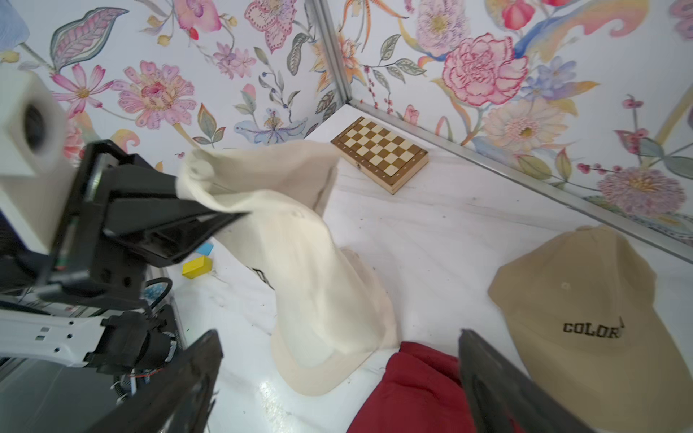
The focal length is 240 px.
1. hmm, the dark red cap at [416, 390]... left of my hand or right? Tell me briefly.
I'm going with right.
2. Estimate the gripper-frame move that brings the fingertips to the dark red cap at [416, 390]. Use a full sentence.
You'd move 0.090 m to the right, 0.220 m down and 0.104 m forward.
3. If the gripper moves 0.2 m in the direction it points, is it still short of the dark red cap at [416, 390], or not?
no
